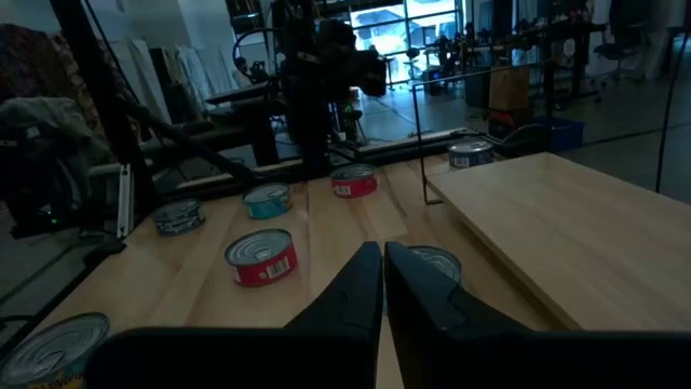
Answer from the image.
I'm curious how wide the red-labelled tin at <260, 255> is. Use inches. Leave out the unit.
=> 3
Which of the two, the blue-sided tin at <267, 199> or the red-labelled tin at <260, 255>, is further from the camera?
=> blue-sided tin
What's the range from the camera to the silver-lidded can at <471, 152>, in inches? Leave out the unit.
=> 26
